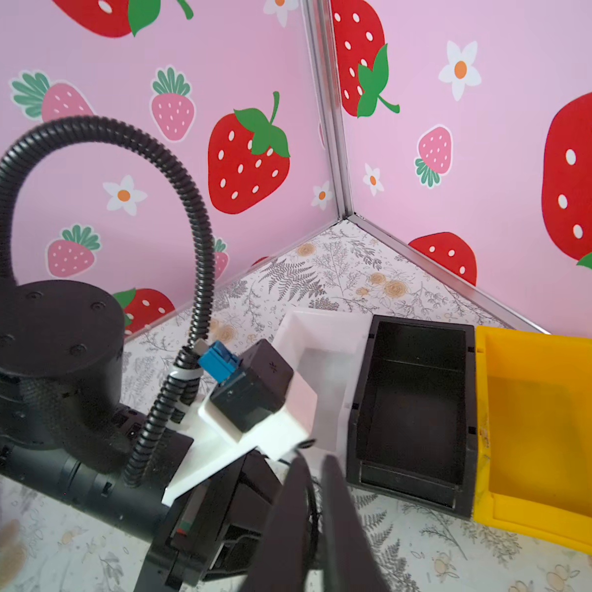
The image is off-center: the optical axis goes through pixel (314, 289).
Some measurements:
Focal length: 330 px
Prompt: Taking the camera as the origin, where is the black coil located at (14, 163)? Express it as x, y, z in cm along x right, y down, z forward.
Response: (-11.5, -4.5, 12.7)

